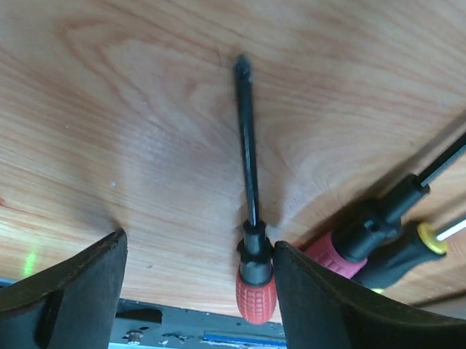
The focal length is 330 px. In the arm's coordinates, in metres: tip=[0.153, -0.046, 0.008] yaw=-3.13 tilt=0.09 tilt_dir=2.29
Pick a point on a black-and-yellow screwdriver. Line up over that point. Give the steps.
Black-and-yellow screwdriver: at (421, 242)
Going straight down, the gripper lands at: (198, 236)
Error right in the image ≈ 0.092 m
Error up in the image ≈ 0.013 m
Image right, in the arm's axes = (cos(yaw), sin(yaw)) = (cos(-3.13), sin(-3.13)) = (-1.000, -0.012)
Image up, in the arm's axes = (-sin(yaw), cos(yaw)) = (0.012, -1.000)
Move = error right × image right + error up × image up = 0.092 × (-1.000, -0.012) + 0.013 × (0.012, -1.000) = (-0.092, -0.014) m
New position = tip + move = (0.153, -0.046) + (-0.092, -0.014) = (0.061, -0.060) m
Distance to move = √((-0.092)² + (-0.014)²) = 0.093 m
Lined up to begin with (within 0.02 m)? 0.093 ≥ 0.02, so no
